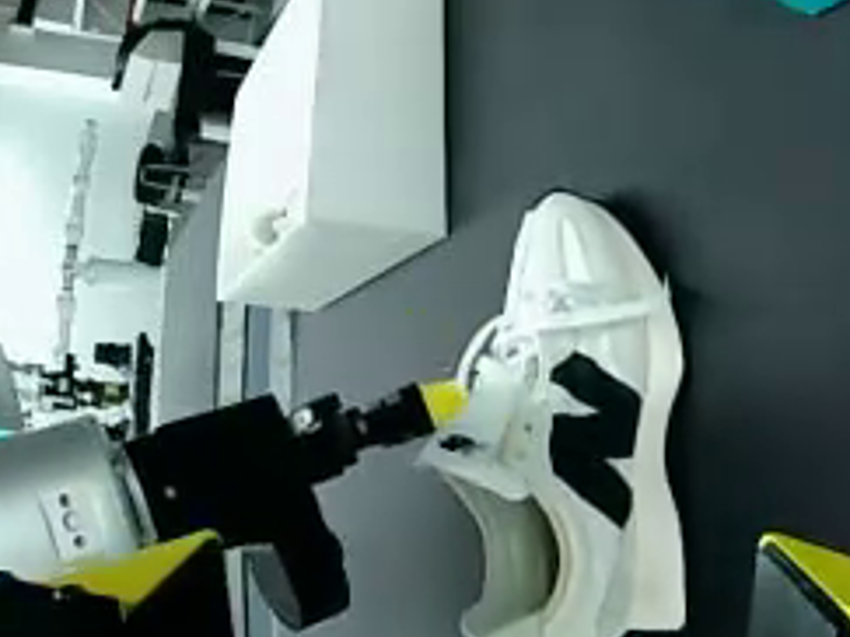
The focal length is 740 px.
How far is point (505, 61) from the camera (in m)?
0.632
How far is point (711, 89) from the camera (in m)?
0.425
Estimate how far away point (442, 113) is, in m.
0.716
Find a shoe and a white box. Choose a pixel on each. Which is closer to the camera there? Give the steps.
Shoe: pixel (554, 449), depth ≈ 38.9 cm
White box: pixel (337, 173), depth ≈ 63.6 cm
Compare the depths: 38.9 < 63.6
Closer to the camera: shoe
